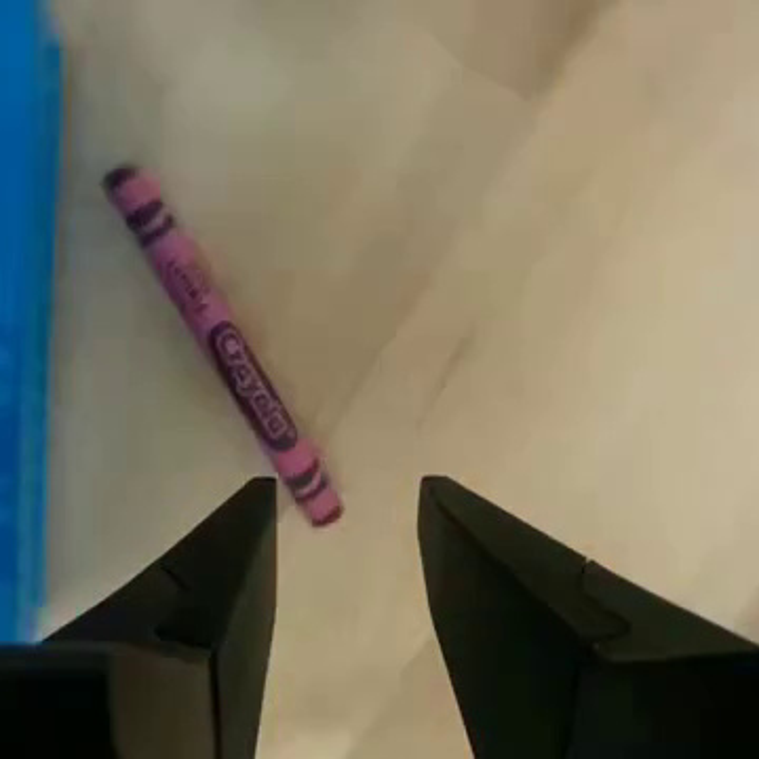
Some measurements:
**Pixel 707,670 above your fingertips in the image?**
No

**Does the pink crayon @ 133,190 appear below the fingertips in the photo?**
No

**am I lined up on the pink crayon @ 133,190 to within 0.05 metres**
No

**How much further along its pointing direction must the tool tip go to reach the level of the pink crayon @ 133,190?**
Roughly 0.040 metres

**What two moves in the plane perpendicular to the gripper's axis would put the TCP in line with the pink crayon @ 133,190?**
Left: 0.042 metres; up: 0.045 metres

